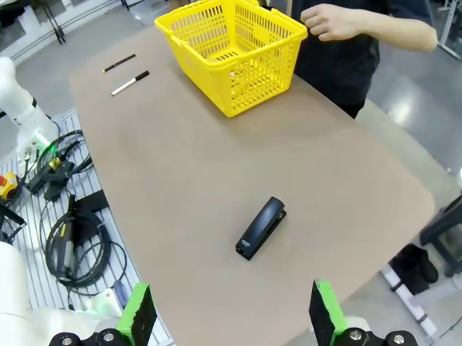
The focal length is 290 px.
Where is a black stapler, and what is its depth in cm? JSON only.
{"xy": [271, 214], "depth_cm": 49.6}
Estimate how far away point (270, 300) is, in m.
0.477
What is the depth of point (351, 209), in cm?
53.9
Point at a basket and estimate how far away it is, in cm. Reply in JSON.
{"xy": [236, 47], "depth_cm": 82.6}
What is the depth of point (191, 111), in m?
0.725
